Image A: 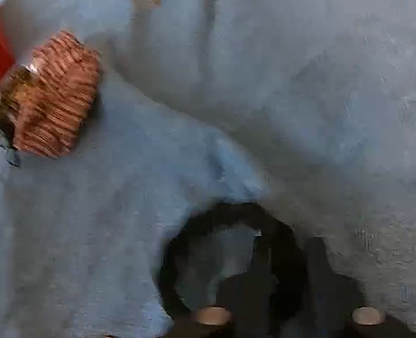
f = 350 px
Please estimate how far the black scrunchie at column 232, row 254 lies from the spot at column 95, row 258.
approx. 74 millimeters
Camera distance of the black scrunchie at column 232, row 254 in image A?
approx. 138 millimeters
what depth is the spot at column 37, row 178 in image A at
approx. 213 millimeters
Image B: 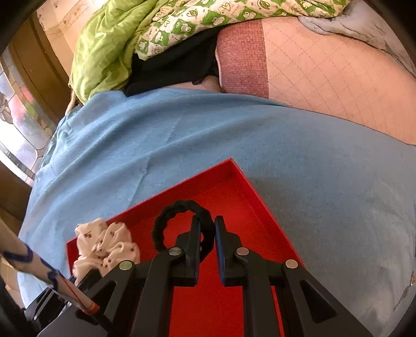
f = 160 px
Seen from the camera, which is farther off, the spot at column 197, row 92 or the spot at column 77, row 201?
the spot at column 197, row 92
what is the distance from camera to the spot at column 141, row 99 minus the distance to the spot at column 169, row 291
approx. 228 millimeters
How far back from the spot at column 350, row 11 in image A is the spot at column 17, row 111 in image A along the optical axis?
approx. 45 millimeters
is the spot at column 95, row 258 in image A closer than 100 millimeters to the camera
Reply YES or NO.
NO
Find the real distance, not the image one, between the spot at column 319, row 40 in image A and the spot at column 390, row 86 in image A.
approx. 47 millimeters
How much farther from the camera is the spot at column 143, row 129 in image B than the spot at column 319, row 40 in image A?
88 millimeters
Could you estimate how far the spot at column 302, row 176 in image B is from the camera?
approx. 171 millimeters
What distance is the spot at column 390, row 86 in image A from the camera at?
approx. 139 millimeters
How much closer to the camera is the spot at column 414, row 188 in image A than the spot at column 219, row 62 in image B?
161 millimeters
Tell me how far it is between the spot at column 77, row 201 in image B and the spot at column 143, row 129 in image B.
approx. 170 millimeters
